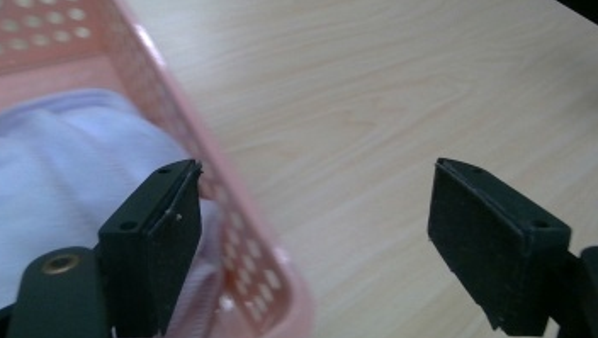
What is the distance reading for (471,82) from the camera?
1.255ft

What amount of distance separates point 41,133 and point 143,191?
0.179 meters

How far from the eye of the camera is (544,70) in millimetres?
423

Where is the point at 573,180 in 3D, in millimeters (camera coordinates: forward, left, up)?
(323, -232, -10)

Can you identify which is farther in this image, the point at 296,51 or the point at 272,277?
the point at 296,51

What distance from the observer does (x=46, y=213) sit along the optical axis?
0.185 meters

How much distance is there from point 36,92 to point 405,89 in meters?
0.312

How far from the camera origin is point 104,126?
0.718 feet

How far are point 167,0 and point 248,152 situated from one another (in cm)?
21.0

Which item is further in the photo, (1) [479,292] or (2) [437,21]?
(2) [437,21]

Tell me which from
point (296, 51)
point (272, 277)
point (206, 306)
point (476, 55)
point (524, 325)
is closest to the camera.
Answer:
point (524, 325)

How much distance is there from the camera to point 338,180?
275 millimetres

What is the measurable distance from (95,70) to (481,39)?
0.414 meters

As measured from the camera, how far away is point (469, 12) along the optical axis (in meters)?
0.474

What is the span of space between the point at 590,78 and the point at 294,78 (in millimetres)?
349

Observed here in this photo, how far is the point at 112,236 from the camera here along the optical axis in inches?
2.48

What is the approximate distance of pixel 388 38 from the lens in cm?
40.3

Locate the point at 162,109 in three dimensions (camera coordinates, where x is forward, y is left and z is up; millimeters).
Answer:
(210, 80, 35)

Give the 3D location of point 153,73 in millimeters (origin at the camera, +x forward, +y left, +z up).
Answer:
(199, 81, 53)

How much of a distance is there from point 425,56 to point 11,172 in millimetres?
376

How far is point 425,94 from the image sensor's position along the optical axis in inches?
14.04

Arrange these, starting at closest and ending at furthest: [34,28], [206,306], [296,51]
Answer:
1. [206,306]
2. [34,28]
3. [296,51]

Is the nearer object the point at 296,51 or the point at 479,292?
the point at 479,292
